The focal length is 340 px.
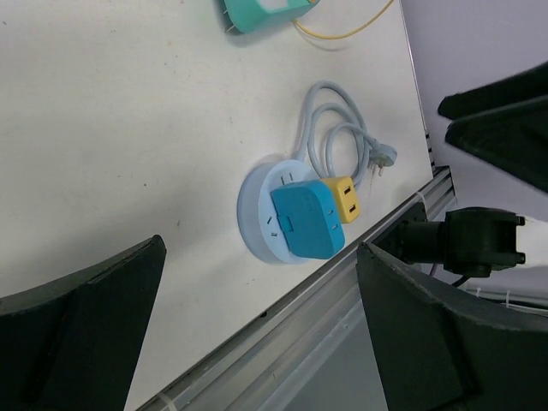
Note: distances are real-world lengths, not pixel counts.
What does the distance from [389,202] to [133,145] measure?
394 millimetres

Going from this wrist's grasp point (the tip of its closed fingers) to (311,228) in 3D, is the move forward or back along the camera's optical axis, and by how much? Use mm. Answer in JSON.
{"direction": "forward", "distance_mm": 125}

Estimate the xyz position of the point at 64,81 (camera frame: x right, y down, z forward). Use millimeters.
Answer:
(-134, -81, 213)

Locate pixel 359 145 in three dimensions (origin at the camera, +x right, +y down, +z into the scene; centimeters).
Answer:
(11.9, -8.6, 46.1)

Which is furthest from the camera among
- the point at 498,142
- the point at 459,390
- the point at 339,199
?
the point at 339,199

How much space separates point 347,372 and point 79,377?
386 mm

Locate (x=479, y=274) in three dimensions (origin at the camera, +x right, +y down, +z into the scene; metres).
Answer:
(0.262, 0.084, 0.420)

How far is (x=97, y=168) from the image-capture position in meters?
0.224

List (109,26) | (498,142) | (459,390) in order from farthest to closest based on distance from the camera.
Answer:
(109,26)
(498,142)
(459,390)

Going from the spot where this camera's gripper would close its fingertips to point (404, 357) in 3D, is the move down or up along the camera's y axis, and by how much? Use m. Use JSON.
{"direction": "down", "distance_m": 0.025}

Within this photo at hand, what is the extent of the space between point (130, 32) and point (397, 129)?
439mm

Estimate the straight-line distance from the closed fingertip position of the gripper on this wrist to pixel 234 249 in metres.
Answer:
0.156

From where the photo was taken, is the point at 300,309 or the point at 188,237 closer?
the point at 188,237

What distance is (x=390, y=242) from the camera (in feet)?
1.620

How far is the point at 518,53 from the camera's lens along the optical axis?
0.572 m

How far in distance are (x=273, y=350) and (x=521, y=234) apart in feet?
1.087

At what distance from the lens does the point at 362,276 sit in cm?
13.8

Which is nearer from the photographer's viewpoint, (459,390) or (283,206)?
(459,390)

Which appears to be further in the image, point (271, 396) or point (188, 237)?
point (271, 396)

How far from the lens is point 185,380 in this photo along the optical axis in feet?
0.855

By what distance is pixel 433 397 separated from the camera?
0.257 feet

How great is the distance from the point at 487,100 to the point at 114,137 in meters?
0.275

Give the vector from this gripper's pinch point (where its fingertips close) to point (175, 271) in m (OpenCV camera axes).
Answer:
(-0.069, 0.032, 0.111)

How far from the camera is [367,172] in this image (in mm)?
474

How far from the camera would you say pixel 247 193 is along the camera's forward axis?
0.974 ft

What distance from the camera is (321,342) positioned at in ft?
1.233

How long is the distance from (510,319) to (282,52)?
35.5 cm
